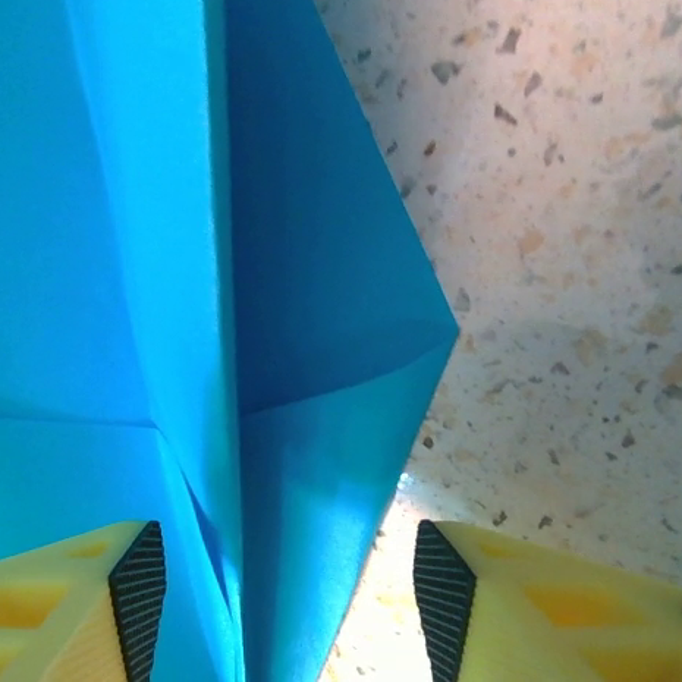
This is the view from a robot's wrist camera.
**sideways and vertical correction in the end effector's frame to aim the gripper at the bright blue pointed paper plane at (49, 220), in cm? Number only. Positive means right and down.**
-4.5, -4.4

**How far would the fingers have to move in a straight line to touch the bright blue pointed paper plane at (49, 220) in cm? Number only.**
7.3

